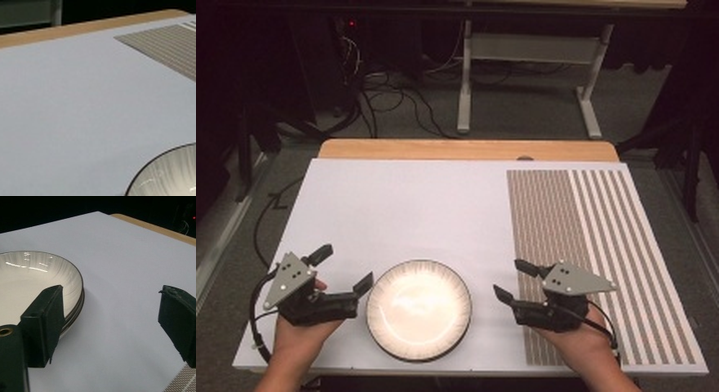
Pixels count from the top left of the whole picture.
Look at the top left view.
Relative to the camera, point 132,40 sits at a depth of 0.53 meters.
Relative to the camera, point 88,184 sits at a depth of 0.26 meters.
Relative to the camera, point 121,3 sits at a depth of 1.80 meters.
